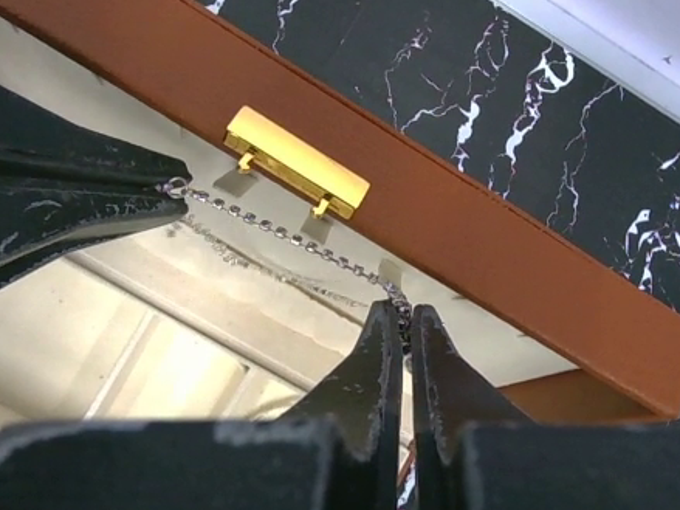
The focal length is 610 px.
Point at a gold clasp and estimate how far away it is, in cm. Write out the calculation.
Pixel: (270, 148)
Endpoints: (228, 128), (355, 208)
Apparent size = √((355 − 228)² + (208 − 128)²) = 150 px
True size ≈ 3.2 cm
Distance from the camera = focal length × true size / apparent size = 610 × 3.2 / 150 = 13.0 cm
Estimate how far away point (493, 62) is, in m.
0.399
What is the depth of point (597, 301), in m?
0.157
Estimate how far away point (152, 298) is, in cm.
27.6
